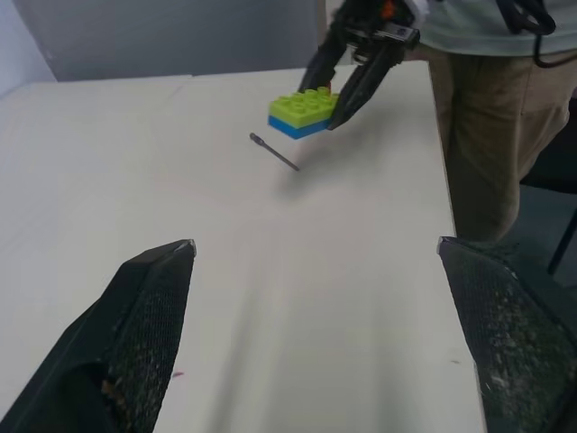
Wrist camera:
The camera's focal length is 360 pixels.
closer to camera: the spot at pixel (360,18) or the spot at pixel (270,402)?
The spot at pixel (270,402)
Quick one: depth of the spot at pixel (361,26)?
About 0.306 m
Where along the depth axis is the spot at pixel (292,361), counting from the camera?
About 0.208 m
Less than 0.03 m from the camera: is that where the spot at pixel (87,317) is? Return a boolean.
False
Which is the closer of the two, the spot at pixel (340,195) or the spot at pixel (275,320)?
The spot at pixel (275,320)
